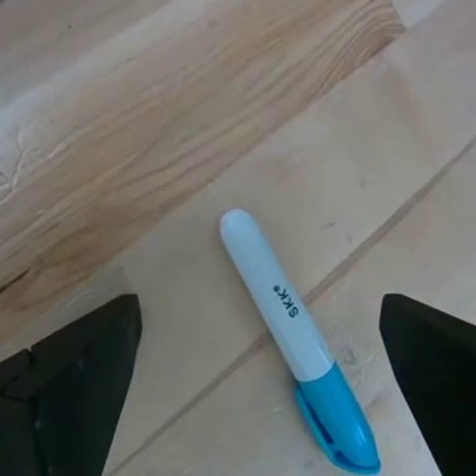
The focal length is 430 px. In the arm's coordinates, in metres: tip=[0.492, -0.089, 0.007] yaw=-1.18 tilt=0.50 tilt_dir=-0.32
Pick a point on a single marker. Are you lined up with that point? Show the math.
Single marker: at (282, 311)
Spot straight below the gripper: (248, 311)
Error right in the picture: about 0.007 m
Error up in the picture: about 0.001 m
Picture right, in the arm's axes = (cos(yaw), sin(yaw)) = (cos(-1.18), sin(-1.18)) = (0.381, -0.925)
Picture up, in the arm's axes = (-sin(yaw), cos(yaw)) = (0.925, 0.381)
Move = error right * picture right + error up * picture up = 0.007 * (0.381, -0.925) + 0.001 * (0.925, 0.381) = (0.004, -0.006) m
New position = tip + move = (0.492, -0.089) + (0.004, -0.006) = (0.496, -0.095) m
Distance to move = sqrt(0.004^2 + (-0.006)^2) = 0.007 m
Lined up (within 0.02 m)? 0.007 < 0.02, so yes
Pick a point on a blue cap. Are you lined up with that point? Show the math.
Blue cap: at (336, 417)
Spot straight below the gripper: (248, 311)
Error right in the picture: about 0.025 m
Error up in the picture: about -0.030 m
Picture right, in the arm's axes = (cos(yaw), sin(yaw)) = (cos(-1.18), sin(-1.18)) = (0.381, -0.925)
Picture up, in the arm's axes = (-sin(yaw), cos(yaw)) = (0.925, 0.381)
Move = error right * picture right + error up * picture up = 0.025 * (0.381, -0.925) + (-0.030) * (0.925, 0.381) = (-0.018, -0.035) m
New position = tip + move = (0.492, -0.089) + (-0.018, -0.035) = (0.474, -0.124) m
Distance to move = sqrt((-0.018)^2 + (-0.035)^2) = 0.039 m
Lined up (within 0.02 m)? 0.039 >= 0.02, so no
